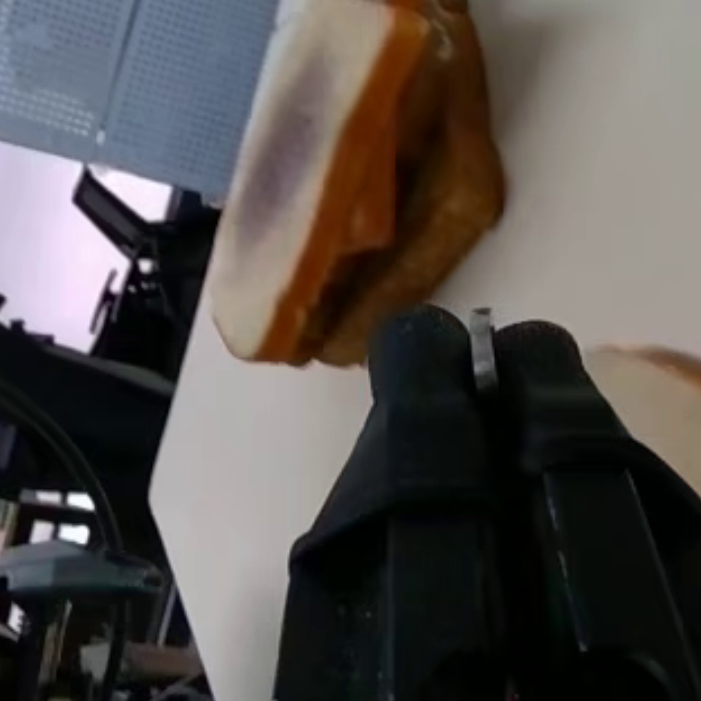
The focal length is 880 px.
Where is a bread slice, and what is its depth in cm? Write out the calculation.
Pixel: (322, 117)
Edges: (231, 351), (372, 3)
Apparent size = √((372 − 231)² + (351 − 3)²) = 375 px
Physical size ≈ 13.5 cm
Distance from the camera = focal length × physical size ÷ apparent size = 880 × 13.5 ÷ 375 = 31.7 cm
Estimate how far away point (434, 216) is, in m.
0.29
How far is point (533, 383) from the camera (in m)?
0.08
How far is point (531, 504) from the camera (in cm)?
6.8
